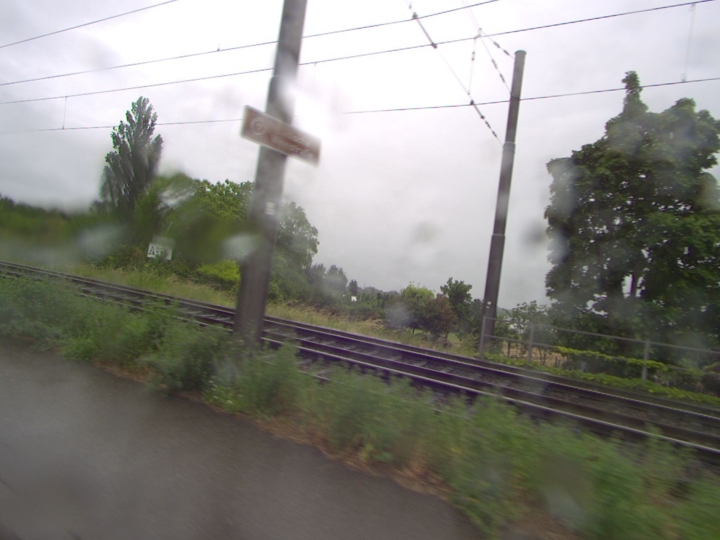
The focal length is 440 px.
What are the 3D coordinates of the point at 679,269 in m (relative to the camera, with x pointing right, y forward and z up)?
(8.06, 10.90, 0.02)

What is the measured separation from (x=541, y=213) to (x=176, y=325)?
428 inches

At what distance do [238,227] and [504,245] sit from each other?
2794 cm

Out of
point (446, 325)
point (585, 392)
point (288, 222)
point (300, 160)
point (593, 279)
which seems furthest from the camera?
point (288, 222)

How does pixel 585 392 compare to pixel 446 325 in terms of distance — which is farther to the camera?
pixel 446 325

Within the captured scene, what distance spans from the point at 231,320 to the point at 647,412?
10871 millimetres

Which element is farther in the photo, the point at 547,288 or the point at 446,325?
the point at 446,325

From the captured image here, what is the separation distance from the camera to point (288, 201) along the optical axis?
66.7m

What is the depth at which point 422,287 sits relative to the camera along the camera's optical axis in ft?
115

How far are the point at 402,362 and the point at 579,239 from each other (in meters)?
6.01

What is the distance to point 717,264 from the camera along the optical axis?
11.3 metres

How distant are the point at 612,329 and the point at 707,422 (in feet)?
16.0

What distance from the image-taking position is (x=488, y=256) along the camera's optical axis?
12.8 metres

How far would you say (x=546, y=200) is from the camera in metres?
12.8

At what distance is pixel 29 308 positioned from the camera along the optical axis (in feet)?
19.8

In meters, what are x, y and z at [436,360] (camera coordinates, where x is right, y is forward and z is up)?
(1.82, 10.39, -2.07)

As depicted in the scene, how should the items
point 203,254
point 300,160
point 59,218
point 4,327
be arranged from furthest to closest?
point 59,218 → point 203,254 → point 4,327 → point 300,160

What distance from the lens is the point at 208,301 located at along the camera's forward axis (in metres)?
17.2

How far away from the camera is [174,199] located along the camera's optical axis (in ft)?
135

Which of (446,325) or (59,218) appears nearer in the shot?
(446,325)

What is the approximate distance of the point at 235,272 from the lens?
3193 cm

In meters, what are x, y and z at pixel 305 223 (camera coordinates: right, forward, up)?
(-8.33, 69.17, 6.82)

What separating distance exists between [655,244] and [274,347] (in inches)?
371
